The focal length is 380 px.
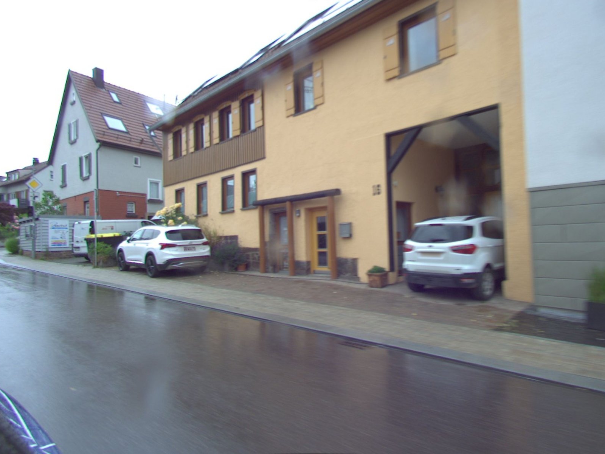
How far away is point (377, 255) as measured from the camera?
9658 millimetres

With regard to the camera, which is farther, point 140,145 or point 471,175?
point 140,145

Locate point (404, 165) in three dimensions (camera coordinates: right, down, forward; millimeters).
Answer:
(2780, -1608, 10117)

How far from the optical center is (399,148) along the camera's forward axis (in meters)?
9.33

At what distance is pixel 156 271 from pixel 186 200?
216 inches

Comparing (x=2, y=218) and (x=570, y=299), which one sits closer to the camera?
(x=570, y=299)

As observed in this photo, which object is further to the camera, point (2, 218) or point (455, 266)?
point (2, 218)

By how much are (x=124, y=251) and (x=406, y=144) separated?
35.0 feet

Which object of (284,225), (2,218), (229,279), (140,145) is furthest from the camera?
(2,218)

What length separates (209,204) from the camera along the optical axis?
15652 mm

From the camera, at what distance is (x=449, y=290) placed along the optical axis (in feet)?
26.4

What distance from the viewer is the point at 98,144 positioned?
78.9 ft

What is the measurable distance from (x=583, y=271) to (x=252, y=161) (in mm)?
10291

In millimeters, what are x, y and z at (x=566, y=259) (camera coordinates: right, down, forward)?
(4394, 527, 6121)

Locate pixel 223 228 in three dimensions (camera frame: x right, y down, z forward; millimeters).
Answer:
(-3065, 46, 14839)

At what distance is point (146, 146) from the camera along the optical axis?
27.0 metres

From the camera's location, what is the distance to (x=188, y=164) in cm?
1694

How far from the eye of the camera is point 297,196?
37.6 ft

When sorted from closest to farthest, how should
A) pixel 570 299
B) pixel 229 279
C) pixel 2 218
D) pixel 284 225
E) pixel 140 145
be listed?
pixel 570 299 → pixel 229 279 → pixel 284 225 → pixel 140 145 → pixel 2 218

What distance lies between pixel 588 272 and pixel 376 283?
14.3 feet

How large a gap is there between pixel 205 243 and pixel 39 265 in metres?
10.9

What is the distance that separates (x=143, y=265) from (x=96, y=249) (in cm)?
467

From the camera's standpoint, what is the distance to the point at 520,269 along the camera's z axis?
23.6 ft
